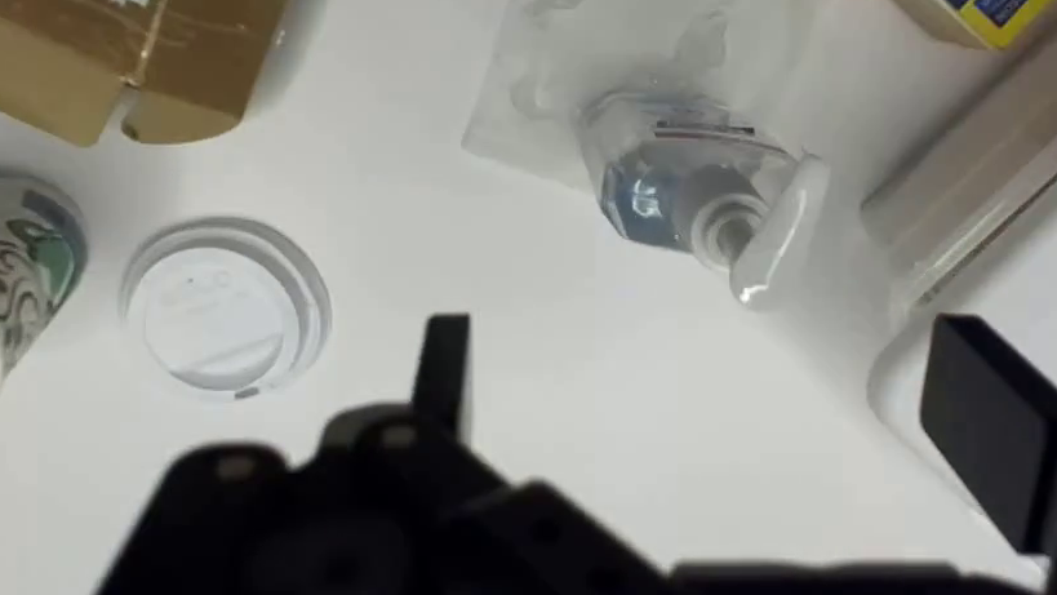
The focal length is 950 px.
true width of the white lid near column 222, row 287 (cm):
8.1
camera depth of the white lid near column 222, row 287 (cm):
41.2
